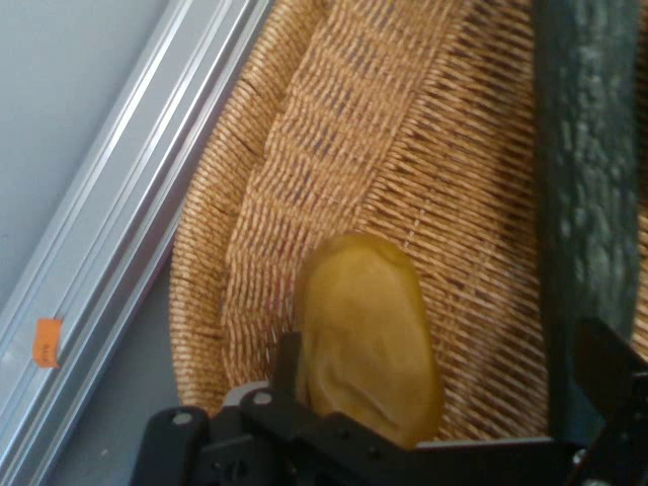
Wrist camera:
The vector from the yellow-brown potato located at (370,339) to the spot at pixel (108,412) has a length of 29.1 centimetres.
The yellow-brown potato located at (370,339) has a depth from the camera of 21.9 centimetres.
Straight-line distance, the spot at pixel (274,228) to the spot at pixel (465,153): 9.3 centimetres.
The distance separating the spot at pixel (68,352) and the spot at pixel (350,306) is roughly 26.7 centimetres.
